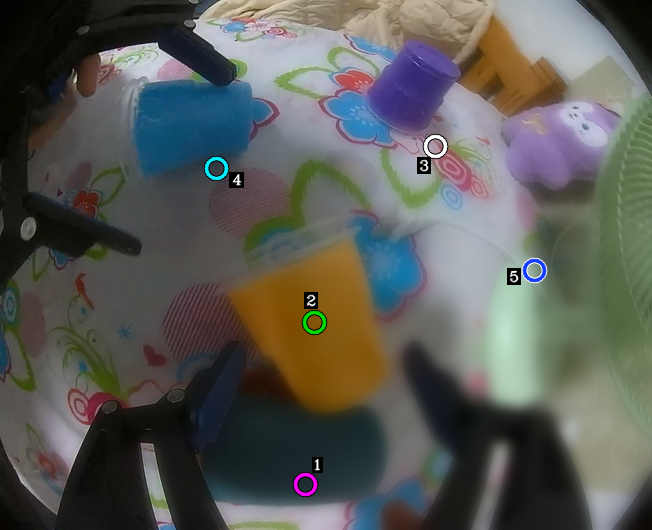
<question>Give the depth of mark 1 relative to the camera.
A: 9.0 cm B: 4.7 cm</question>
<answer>A</answer>
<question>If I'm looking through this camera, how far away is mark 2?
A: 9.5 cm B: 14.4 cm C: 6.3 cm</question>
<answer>A</answer>
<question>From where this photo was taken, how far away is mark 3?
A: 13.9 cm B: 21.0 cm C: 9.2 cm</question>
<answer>B</answer>
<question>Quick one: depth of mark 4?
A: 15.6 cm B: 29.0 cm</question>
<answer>A</answer>
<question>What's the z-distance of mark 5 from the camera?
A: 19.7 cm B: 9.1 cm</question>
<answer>A</answer>
